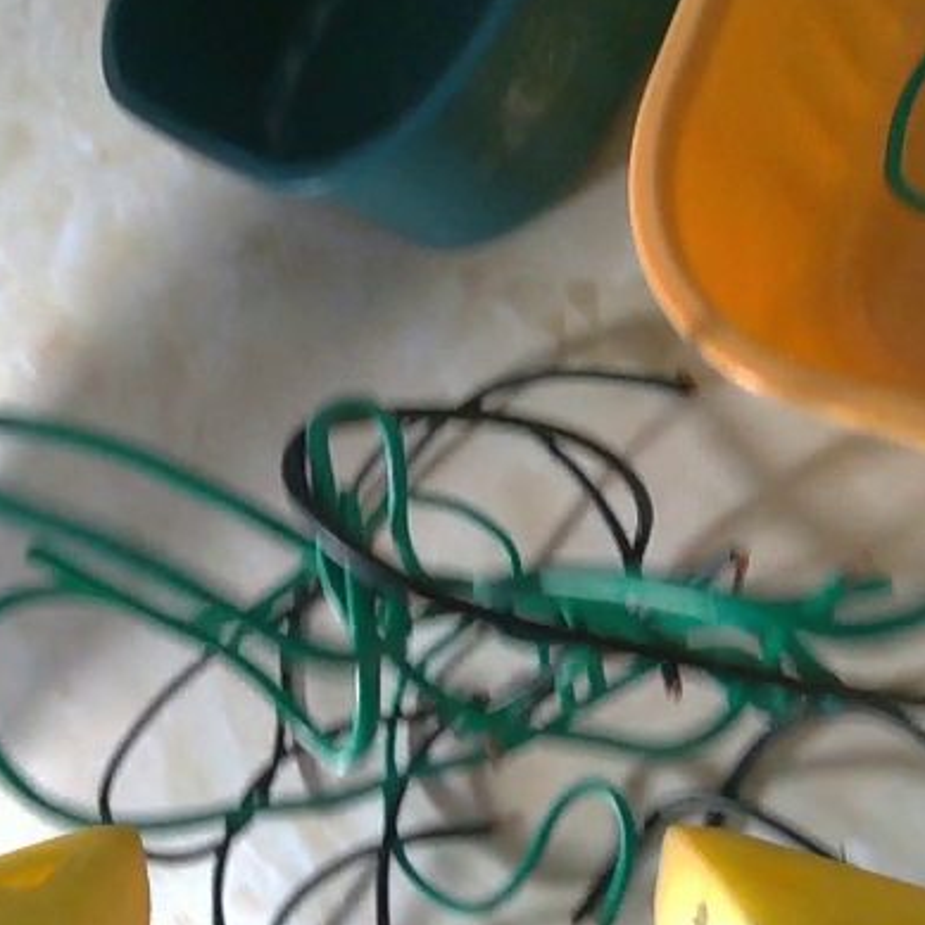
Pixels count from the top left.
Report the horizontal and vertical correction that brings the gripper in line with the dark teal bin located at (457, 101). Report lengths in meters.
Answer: 0.012 m right, 0.067 m up.
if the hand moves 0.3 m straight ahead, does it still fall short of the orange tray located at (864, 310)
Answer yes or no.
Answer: No.
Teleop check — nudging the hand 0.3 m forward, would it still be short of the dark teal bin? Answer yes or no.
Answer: No.
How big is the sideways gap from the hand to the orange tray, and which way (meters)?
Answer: 0.097 m right.
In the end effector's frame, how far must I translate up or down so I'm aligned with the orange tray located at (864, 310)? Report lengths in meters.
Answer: 0.028 m up.
